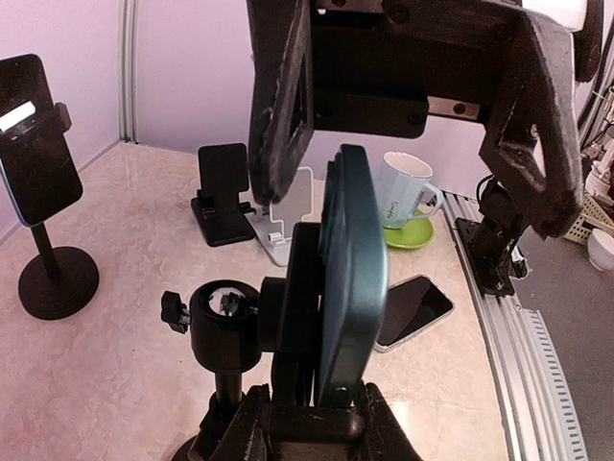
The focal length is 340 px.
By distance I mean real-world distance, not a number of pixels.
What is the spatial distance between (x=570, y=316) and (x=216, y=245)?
60.2cm

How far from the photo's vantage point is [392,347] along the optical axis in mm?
366

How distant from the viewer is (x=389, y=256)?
508 mm

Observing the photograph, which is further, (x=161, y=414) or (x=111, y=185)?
(x=111, y=185)

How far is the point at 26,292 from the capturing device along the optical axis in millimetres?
304

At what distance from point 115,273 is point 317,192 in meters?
0.376

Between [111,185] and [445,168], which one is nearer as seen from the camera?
[111,185]

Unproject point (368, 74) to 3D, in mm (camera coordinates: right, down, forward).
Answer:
(24, -63, 124)

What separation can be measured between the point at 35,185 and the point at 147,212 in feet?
0.885

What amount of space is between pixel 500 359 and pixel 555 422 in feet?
0.397

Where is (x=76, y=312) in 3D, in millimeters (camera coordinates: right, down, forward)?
(-265, 93, 318)

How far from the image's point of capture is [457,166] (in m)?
0.698

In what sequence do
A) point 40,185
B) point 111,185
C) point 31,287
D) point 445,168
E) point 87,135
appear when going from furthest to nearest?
point 445,168
point 87,135
point 111,185
point 31,287
point 40,185

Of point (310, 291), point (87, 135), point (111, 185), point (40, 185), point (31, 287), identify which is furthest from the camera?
point (87, 135)

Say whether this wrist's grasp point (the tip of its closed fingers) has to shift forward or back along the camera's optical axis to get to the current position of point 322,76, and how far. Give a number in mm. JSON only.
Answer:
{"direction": "forward", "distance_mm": 34}

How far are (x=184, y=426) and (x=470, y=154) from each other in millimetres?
718

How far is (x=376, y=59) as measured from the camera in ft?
0.390

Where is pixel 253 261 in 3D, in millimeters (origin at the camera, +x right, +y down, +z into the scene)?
(-72, 41, 447)

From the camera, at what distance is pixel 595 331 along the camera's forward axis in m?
0.434

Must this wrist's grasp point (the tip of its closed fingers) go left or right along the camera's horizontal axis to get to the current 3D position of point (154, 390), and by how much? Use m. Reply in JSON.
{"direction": "left", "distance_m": 0.148}

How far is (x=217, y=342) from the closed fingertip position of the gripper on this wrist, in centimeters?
3.6

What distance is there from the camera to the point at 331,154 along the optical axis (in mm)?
709

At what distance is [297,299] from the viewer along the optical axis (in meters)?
0.092

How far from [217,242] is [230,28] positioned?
1.402 ft

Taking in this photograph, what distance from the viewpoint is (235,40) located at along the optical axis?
1.920ft

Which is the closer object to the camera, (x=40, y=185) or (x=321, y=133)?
(x=40, y=185)

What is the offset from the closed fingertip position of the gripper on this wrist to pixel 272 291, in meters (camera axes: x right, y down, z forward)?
(-0.012, -0.032, 0.012)
